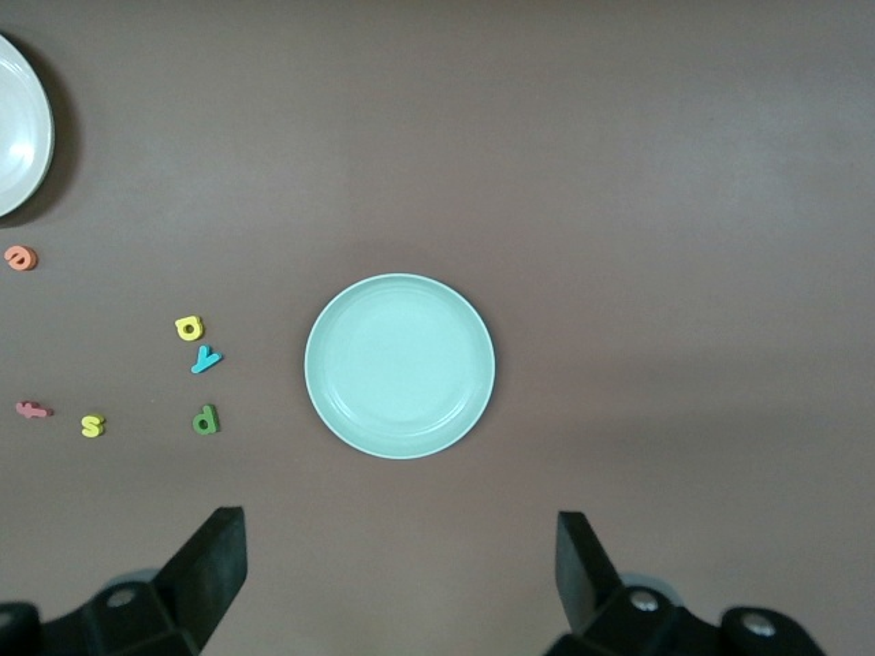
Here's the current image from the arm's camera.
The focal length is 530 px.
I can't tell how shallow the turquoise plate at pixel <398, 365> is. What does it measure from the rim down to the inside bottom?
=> 1.9 cm
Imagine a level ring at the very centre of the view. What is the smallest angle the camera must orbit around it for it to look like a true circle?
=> 8°
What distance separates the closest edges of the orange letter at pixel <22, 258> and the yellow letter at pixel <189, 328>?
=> 15.9 cm
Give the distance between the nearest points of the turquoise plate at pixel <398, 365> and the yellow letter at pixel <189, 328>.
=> 11.7 cm
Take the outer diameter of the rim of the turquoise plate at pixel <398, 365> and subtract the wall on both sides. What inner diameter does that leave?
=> 18.7 cm
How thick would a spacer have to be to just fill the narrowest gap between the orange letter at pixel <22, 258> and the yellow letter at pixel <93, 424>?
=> 16.6 cm
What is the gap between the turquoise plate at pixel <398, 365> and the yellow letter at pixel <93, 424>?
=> 23.5 cm
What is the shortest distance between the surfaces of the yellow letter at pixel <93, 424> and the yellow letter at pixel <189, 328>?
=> 13.0 cm
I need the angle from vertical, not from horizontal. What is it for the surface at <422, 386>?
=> 89°
